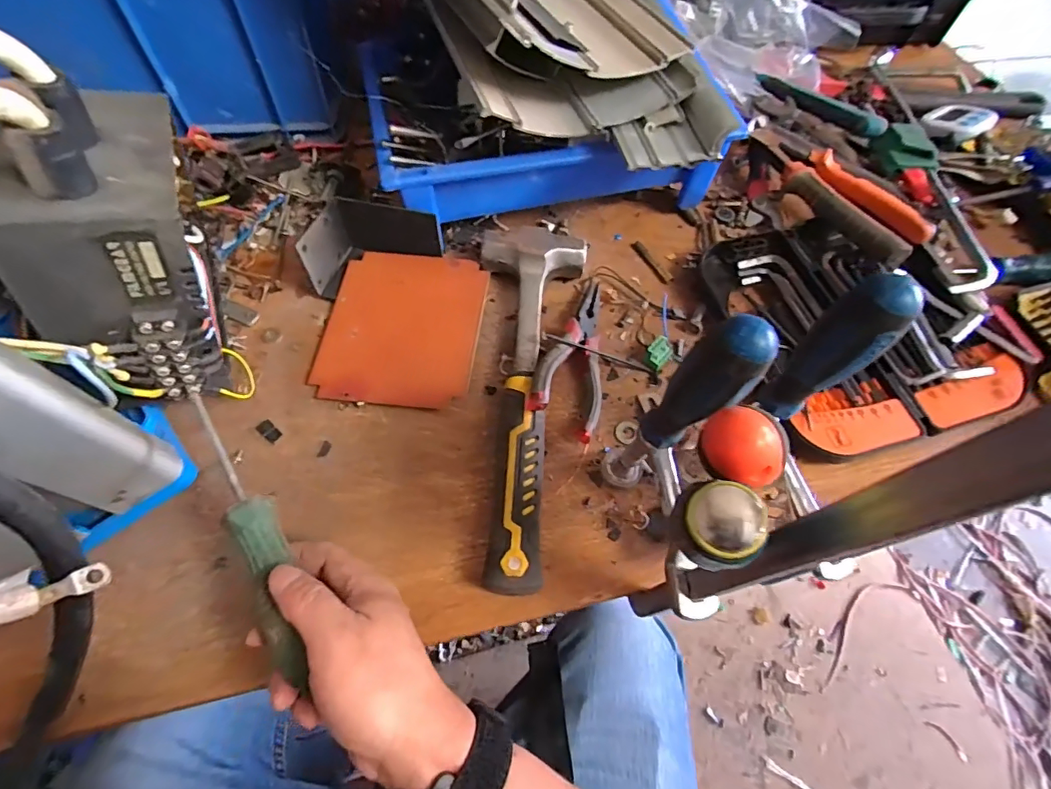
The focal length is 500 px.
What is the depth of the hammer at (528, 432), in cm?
38.1
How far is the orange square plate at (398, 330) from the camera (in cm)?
41.8
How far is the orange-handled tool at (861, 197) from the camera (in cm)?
47.1
